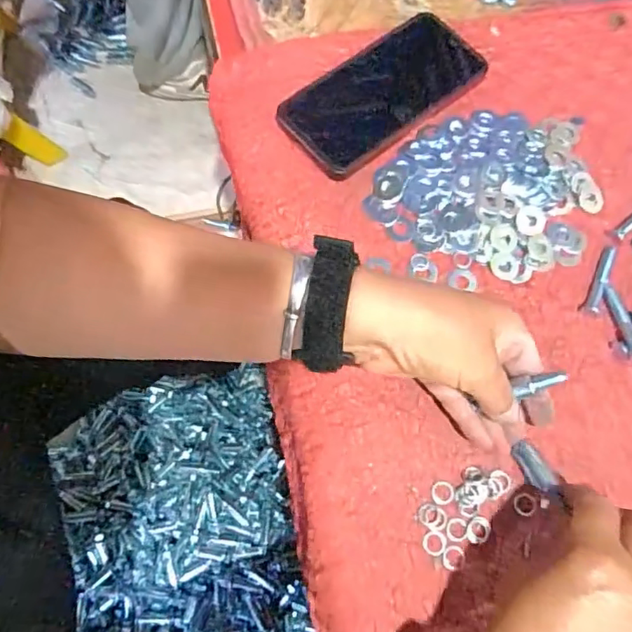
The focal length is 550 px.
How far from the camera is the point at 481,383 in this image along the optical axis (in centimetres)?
29.0

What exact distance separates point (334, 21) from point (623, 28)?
255 millimetres

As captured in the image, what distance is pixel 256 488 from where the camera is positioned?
69.6cm

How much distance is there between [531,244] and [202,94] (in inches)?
29.05

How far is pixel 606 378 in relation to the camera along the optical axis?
38.1 centimetres

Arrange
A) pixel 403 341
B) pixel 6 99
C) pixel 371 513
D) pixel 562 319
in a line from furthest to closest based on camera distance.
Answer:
pixel 6 99 → pixel 562 319 → pixel 371 513 → pixel 403 341

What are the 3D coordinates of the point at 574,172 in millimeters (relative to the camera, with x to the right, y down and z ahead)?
(202, -112, 427)

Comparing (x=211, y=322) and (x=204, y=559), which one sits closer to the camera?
(x=211, y=322)

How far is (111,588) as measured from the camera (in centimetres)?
66.3

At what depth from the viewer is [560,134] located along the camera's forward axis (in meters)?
0.434

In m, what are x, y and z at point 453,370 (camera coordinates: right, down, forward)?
(0.072, 0.028, 0.284)

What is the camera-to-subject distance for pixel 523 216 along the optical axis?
0.409 metres

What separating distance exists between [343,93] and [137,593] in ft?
1.990

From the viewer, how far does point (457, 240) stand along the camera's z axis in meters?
0.402

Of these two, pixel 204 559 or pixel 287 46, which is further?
pixel 204 559

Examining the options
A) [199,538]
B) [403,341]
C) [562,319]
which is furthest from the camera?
[199,538]

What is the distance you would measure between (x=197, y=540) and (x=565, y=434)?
0.465 meters

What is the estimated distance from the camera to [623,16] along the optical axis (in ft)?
1.589

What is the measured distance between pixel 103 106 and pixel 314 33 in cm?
67.9

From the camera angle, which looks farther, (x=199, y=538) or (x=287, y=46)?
(x=199, y=538)

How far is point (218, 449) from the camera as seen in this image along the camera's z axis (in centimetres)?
71.7

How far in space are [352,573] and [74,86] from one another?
0.987m

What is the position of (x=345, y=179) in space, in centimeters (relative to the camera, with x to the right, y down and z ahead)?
(2.3, -10.4, 41.6)
